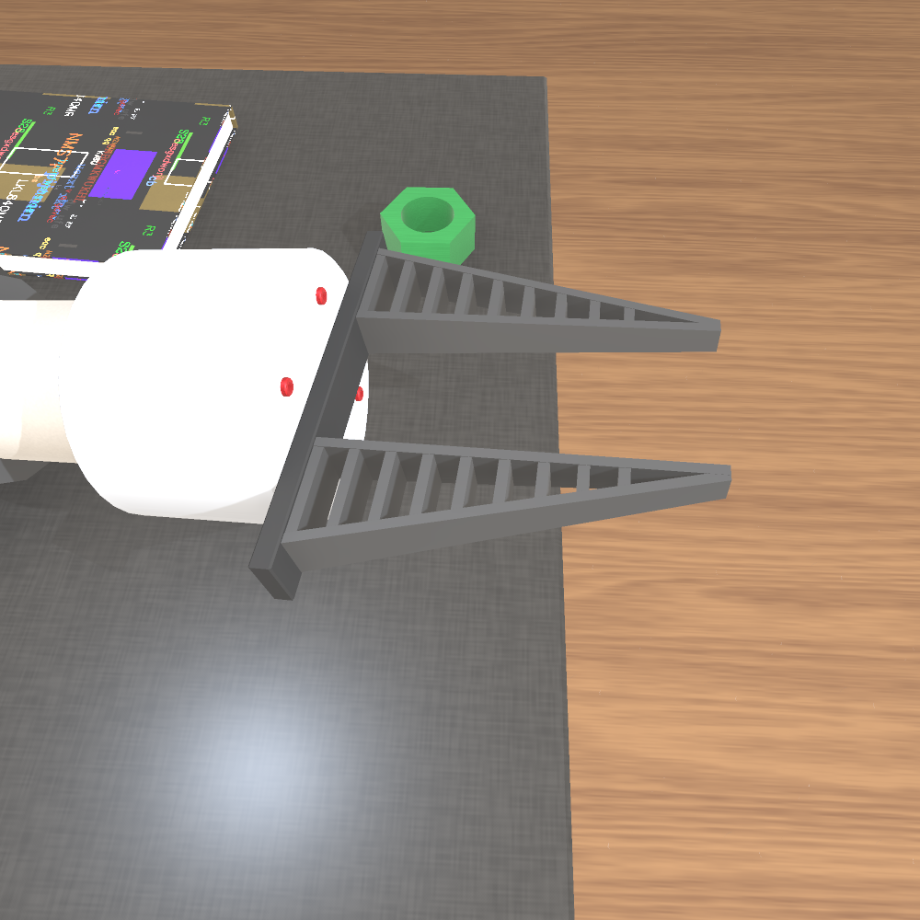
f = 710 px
Euclidean the nut at column 430, row 217–point column 813, row 348 (cm): 101.7
point column 462, row 302 z-depth (cm): 21.4
point column 64, row 458 distance from viewpoint (cm): 21.8
the nut at column 430, row 217 vs point column 790, row 125 farther: point column 790, row 125
point column 268, row 263 distance to camera (cm): 18.5
point column 335, row 253 depth (cm): 34.6
